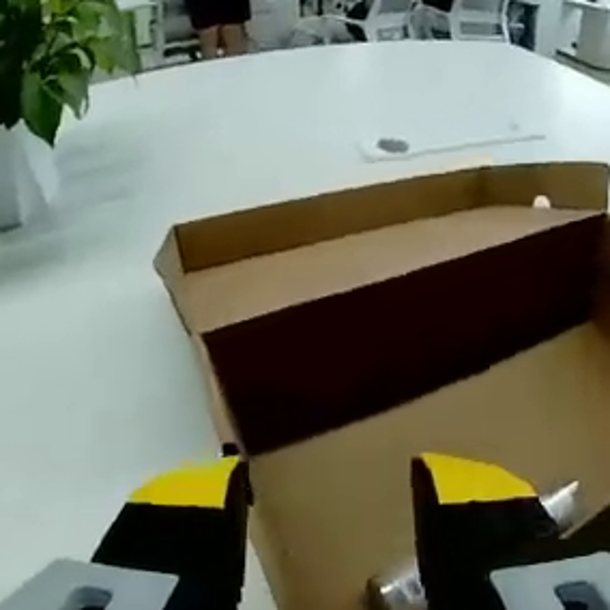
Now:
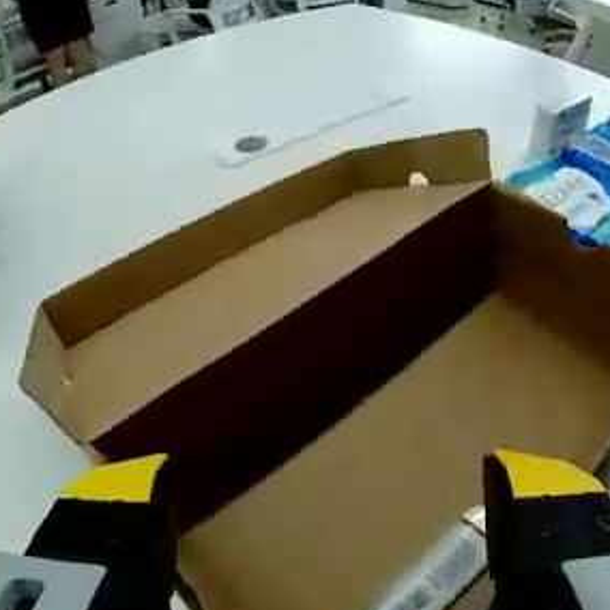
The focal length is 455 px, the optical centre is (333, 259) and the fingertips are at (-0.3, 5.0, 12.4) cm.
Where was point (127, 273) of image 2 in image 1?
[260, 222]
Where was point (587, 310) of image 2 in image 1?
out of view
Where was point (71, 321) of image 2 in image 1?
[196, 250]
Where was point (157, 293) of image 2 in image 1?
[283, 247]
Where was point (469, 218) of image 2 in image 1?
[578, 246]
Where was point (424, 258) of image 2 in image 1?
[531, 269]
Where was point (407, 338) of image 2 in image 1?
[500, 340]
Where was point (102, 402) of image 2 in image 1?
[213, 312]
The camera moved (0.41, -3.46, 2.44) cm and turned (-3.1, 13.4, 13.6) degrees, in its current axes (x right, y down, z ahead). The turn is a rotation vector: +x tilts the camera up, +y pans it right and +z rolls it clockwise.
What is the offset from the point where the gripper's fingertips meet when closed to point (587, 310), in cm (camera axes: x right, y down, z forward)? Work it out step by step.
In image 1: out of view, so can't triangulate
Estimated depth ≈ 27.6 cm
Right of the camera ≈ 17.4 cm
Down from the camera ≈ 3.5 cm
Offset = (right, down, depth) - fingertips = (17.4, 3.5, 27.6) - (-0.3, 5.0, 12.4) = (17.7, -1.5, 15.2) cm
Would the fingertips close on that exact spot? no
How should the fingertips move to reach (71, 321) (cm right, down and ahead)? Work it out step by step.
In image 1: (196, 250)
Lens distortion: too large to triangulate
Estimated depth ≈ 28.6 cm
Right of the camera ≈ -18.8 cm
Down from the camera ≈ 4.5 cm
Offset = (right, down, depth) - fingertips = (-18.8, 4.5, 28.6) - (-0.3, 5.0, 12.4) = (-18.5, -0.5, 16.2) cm
Would the fingertips close on that exact spot? no
